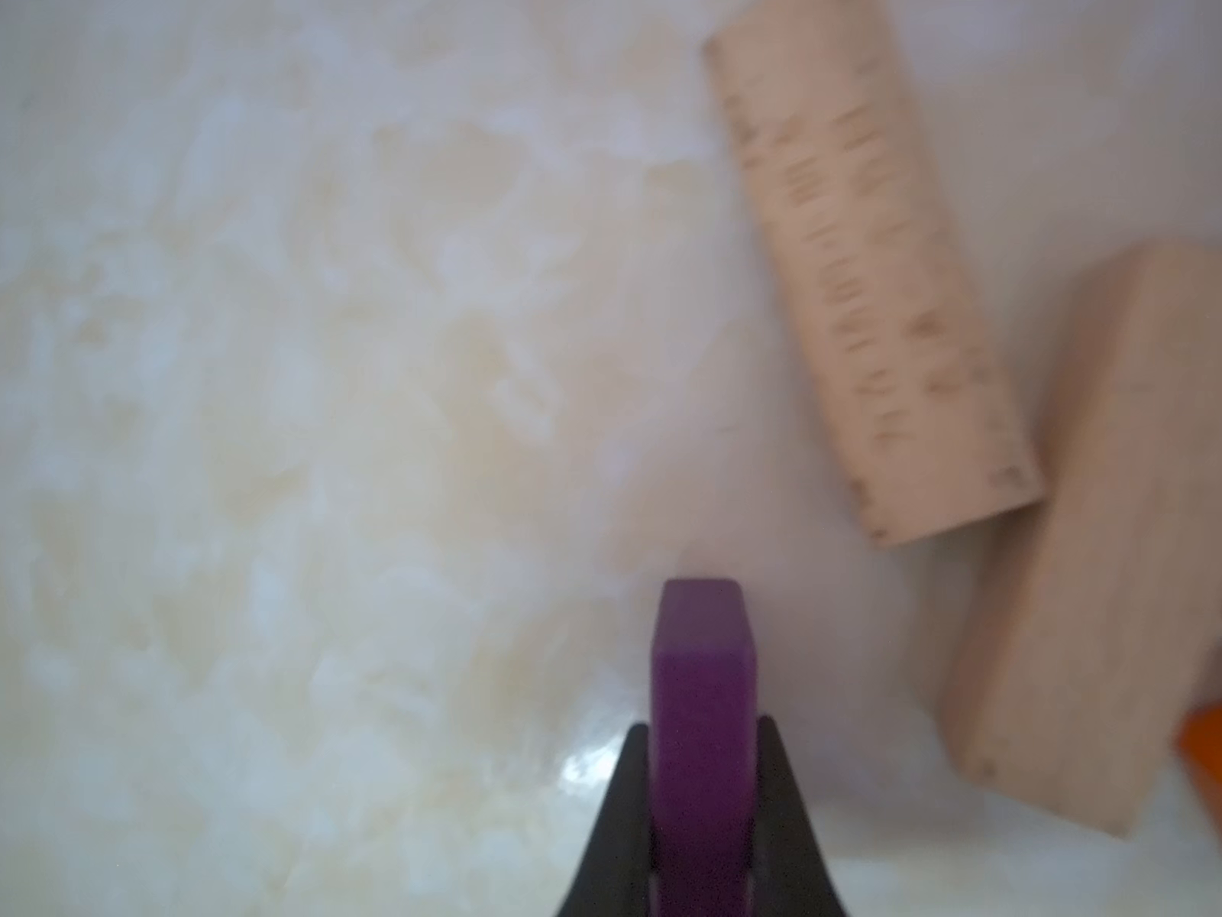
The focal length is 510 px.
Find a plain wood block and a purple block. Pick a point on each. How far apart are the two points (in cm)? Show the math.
Plain wood block: pixel (1207, 335), depth ≈ 6.7 cm
Purple block: pixel (703, 657), depth ≈ 7.1 cm
Gap across the image ≈ 7.7 cm
Depth gap = 7.1 - 6.7 = 0.4 cm
Straight-line distance = √(gap across the image² + depth gap²) = √(7.7² + 0.4²) = 7.7 cm
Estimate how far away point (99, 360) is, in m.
0.12
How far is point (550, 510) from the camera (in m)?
0.10
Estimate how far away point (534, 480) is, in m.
0.10
